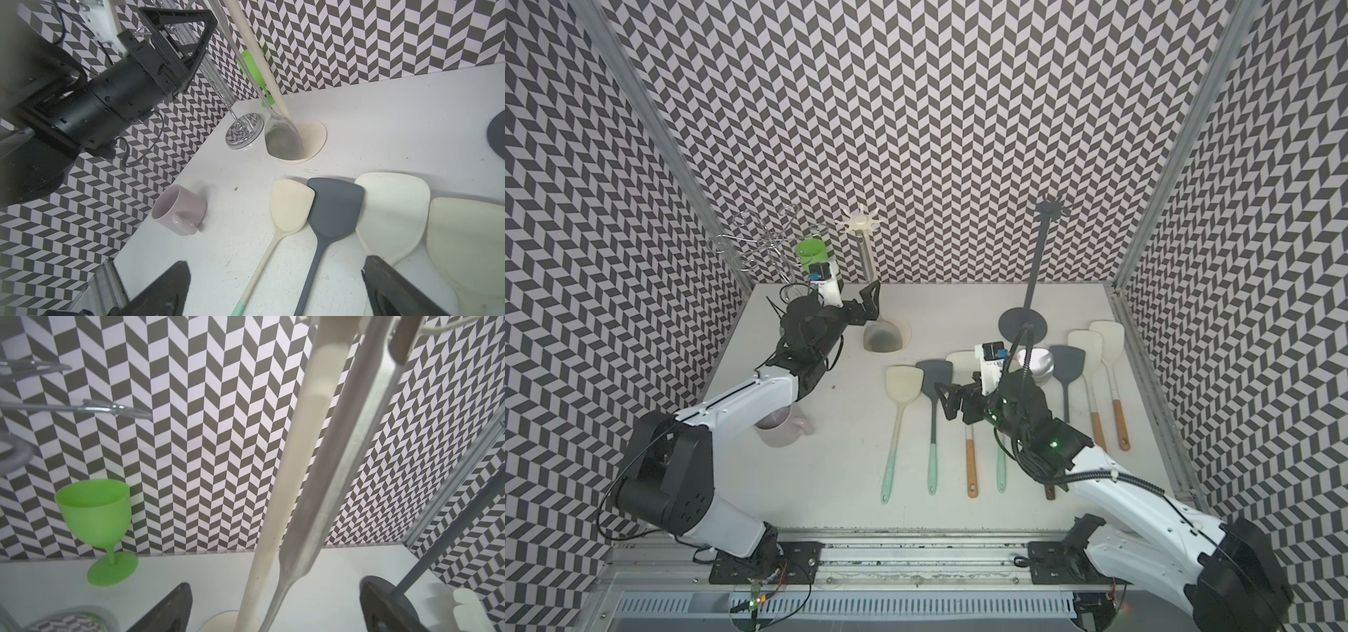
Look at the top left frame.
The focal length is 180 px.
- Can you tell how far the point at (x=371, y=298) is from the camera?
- 7.7 centimetres
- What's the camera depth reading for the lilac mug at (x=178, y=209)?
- 40.6 centimetres
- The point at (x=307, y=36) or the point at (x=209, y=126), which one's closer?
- The point at (x=307, y=36)
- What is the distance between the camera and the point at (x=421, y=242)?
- 22.8 centimetres
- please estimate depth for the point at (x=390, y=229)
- 24.1 centimetres
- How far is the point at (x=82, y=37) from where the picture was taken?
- 47.7 centimetres
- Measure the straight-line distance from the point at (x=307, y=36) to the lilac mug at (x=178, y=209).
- 52.2 centimetres
